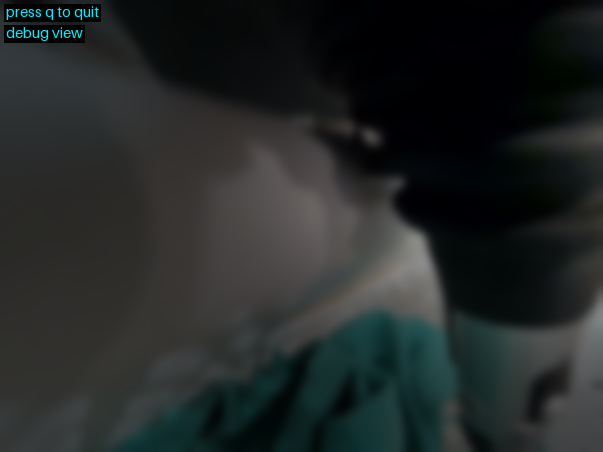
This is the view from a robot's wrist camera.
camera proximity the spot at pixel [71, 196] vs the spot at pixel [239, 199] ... The spot at pixel [71, 196]
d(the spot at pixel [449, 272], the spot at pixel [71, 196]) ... 77mm
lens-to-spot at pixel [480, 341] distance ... 68mm
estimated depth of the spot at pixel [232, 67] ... 68mm
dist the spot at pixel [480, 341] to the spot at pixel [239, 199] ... 67mm
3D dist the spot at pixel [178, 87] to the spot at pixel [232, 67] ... 16mm
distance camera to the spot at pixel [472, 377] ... 74mm
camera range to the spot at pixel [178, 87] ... 74mm
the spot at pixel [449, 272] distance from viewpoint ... 65mm
